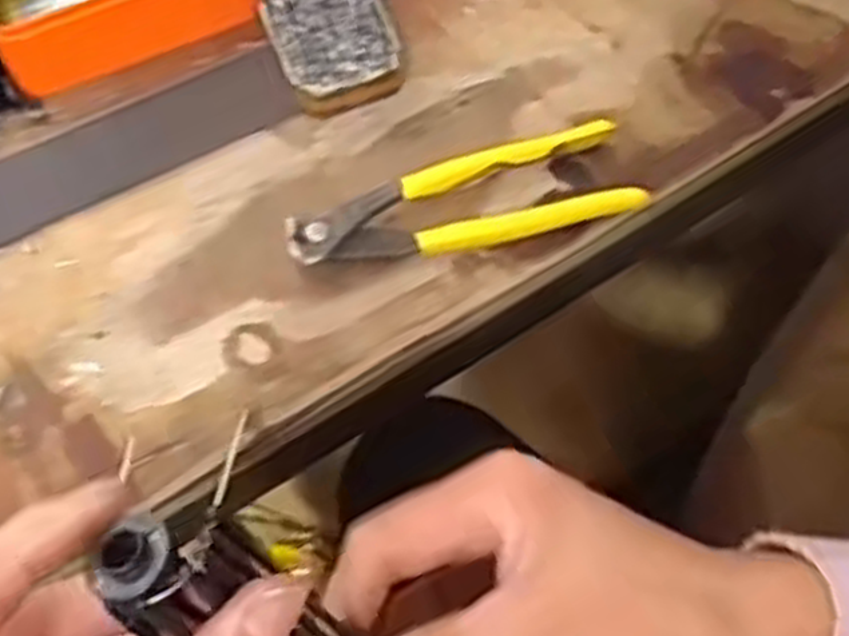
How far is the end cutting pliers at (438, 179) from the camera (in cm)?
50.3
